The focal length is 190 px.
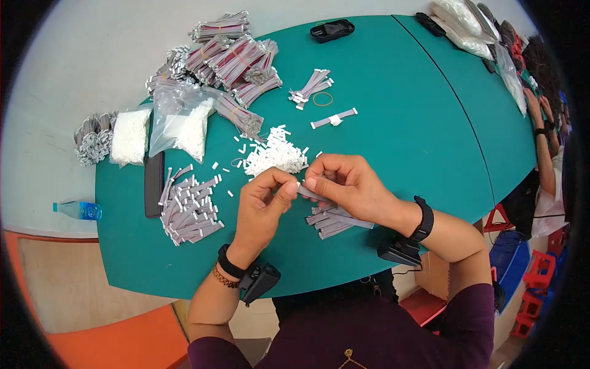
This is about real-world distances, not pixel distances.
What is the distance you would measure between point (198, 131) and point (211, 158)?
6.1cm

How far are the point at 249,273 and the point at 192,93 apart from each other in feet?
1.162

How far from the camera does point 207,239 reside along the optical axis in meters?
0.332

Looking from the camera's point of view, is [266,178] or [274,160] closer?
[266,178]

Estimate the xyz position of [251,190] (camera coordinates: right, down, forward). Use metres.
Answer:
(-0.046, 0.014, 0.234)

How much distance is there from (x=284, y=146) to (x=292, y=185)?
0.382 ft

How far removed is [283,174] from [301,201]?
0.293 feet

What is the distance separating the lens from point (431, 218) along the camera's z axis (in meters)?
0.192

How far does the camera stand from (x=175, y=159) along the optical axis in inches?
14.81

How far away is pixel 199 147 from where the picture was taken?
0.345 meters

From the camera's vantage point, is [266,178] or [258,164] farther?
[258,164]

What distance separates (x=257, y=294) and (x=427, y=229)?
0.829 ft

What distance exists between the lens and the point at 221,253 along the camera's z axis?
25.2 cm

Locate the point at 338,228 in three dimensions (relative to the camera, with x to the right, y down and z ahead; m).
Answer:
(0.080, 0.078, 0.288)

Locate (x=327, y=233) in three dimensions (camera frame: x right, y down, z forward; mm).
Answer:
(63, 86, 290)

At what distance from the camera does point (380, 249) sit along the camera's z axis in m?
0.228

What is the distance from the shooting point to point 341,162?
0.692 ft

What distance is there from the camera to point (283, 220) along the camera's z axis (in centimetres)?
30.0

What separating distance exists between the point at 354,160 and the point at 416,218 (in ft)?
0.386

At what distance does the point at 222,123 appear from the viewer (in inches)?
14.43
